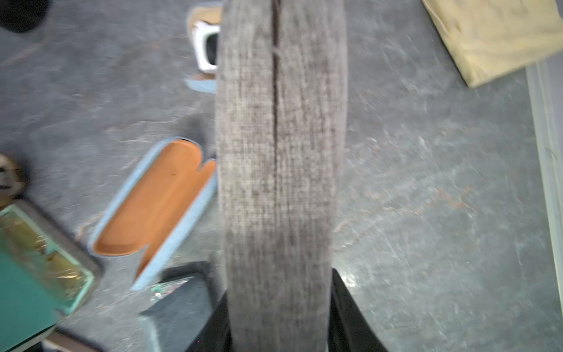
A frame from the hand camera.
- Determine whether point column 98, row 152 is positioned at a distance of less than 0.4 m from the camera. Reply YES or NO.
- YES
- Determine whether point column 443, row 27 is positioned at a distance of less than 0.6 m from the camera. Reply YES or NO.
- YES
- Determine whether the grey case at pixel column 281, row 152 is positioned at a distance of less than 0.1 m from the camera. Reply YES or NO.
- YES
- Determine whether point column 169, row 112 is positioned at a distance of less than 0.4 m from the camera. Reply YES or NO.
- YES
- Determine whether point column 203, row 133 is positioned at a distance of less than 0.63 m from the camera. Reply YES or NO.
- YES
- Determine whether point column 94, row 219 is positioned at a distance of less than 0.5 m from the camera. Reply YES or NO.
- YES
